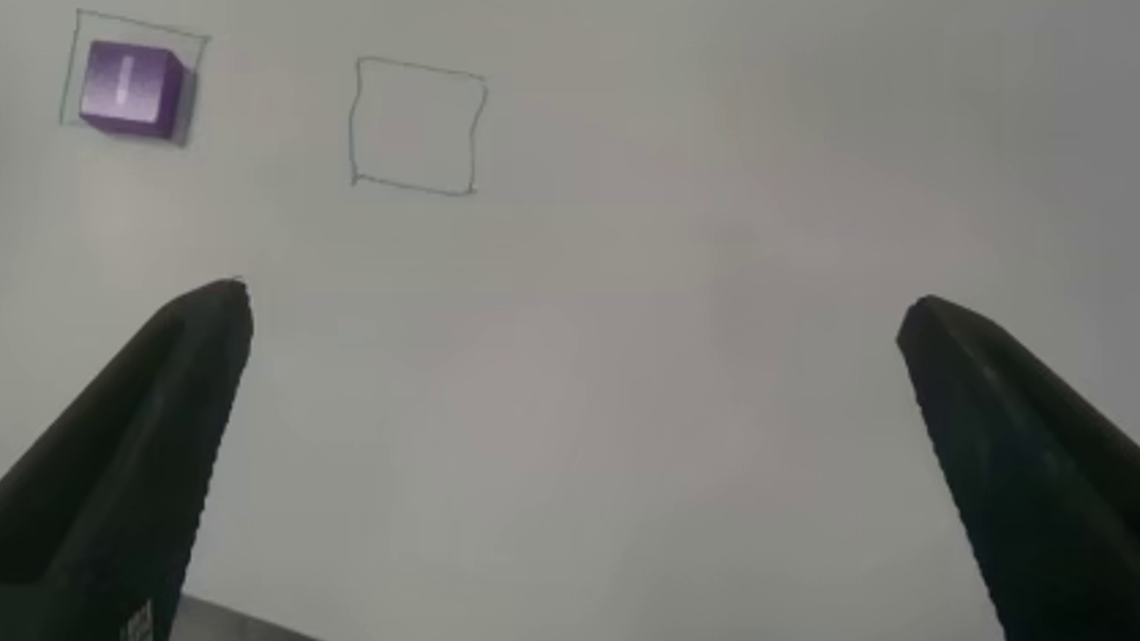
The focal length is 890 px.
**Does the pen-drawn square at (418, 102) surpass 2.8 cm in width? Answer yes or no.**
yes

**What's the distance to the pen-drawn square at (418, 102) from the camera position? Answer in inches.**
The depth is 13.4 in.

